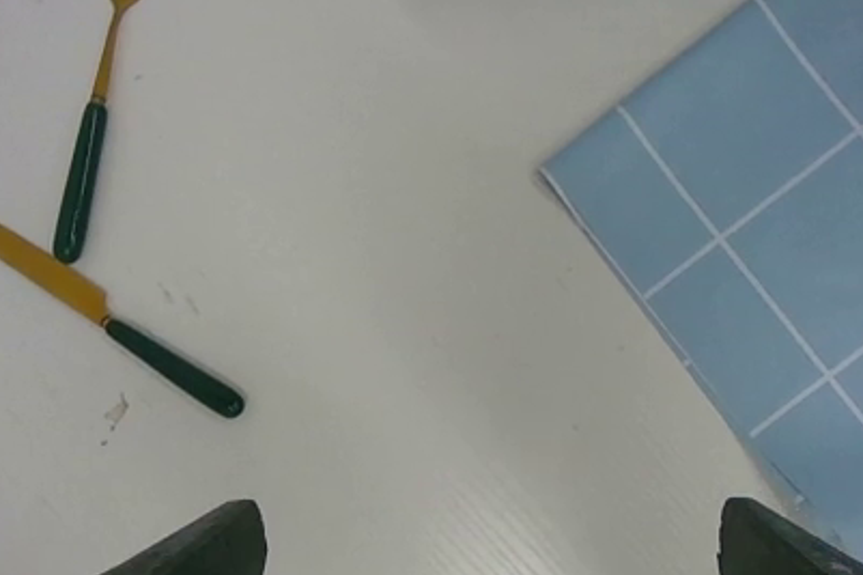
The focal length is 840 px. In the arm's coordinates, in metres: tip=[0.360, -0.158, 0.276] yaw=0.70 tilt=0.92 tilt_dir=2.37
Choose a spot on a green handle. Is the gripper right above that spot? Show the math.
Green handle: pixel (207, 388)
Where the gripper would land: (559, 461)
Offset right in the picture ~ -0.175 m
Offset up in the picture ~ 0.036 m
Picture right, in the arm's axes = (cos(yaw), sin(yaw)) = (cos(0.70), sin(0.70)) = (0.765, 0.644)
Picture up, in the arm's axes = (-sin(yaw), cos(yaw)) = (-0.644, 0.765)
Move = offset right * picture right + offset up * picture up = -0.175 * (0.765, 0.644) + 0.036 * (-0.644, 0.765) = (-0.157, -0.085) m
New position = tip + move = (0.360, -0.158) + (-0.157, -0.085) = (0.203, -0.243) m
Distance to move = sqrt((-0.157)**2 + (-0.085)**2) = 0.179 m
Lined up (within 0.02 m)? 0.179 >= 0.02, so no
